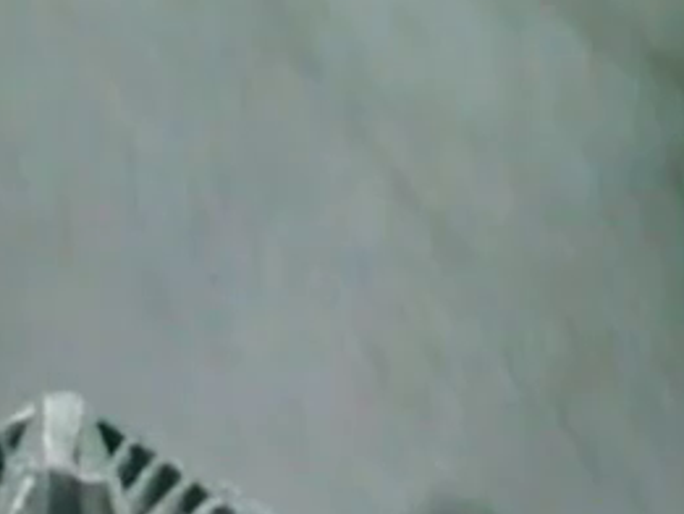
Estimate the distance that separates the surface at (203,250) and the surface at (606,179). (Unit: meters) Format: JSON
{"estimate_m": 0.077}
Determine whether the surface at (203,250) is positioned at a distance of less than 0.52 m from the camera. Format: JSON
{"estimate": true}
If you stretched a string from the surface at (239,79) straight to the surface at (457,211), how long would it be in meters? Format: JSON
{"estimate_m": 0.048}
